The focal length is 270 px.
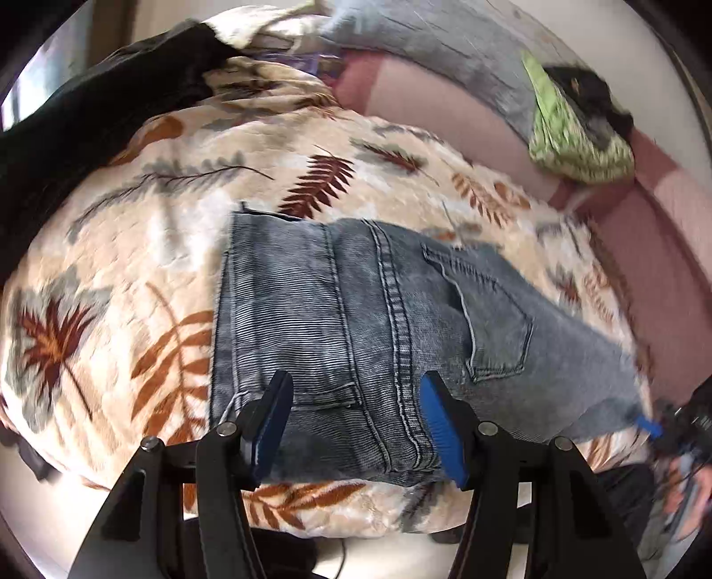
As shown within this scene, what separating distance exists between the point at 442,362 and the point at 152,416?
0.606 ft

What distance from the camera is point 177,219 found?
19.4cm

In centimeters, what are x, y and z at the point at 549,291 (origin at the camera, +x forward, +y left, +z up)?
(35.5, -31.0, 2.5)

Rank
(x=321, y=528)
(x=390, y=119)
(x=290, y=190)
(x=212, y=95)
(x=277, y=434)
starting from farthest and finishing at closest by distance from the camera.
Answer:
(x=390, y=119)
(x=212, y=95)
(x=290, y=190)
(x=321, y=528)
(x=277, y=434)

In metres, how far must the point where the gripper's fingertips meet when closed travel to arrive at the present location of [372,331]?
0.04

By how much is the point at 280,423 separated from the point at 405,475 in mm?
97

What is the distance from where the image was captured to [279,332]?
5.78 inches

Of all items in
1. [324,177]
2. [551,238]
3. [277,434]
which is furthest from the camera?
[551,238]

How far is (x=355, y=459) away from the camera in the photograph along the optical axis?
12.9 centimetres

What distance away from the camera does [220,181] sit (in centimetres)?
23.2

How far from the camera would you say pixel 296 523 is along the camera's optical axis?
12.7 centimetres

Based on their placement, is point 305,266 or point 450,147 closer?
point 305,266

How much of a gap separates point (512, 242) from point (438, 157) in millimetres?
233

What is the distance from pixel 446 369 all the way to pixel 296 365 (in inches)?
3.69

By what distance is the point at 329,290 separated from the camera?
0.548 feet

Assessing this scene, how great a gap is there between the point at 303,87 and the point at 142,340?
57.9cm

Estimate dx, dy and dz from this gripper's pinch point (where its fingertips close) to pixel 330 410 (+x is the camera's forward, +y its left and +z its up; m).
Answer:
(0.006, 0.012, -0.020)

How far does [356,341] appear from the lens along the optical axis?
0.508 feet

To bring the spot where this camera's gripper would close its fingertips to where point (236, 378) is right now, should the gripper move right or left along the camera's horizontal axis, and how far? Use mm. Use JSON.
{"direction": "left", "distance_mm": 63}

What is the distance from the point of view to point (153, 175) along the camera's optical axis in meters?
0.20

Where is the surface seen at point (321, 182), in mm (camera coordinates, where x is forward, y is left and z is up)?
(295, 38, 145)

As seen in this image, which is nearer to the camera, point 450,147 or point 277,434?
point 277,434

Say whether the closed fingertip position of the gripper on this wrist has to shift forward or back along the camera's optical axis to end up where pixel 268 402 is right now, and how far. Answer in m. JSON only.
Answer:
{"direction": "back", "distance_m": 0.044}

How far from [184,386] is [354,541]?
0.16m

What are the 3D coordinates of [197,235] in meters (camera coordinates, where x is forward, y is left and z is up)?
(0.192, 0.129, 0.058)

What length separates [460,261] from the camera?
24.0 centimetres
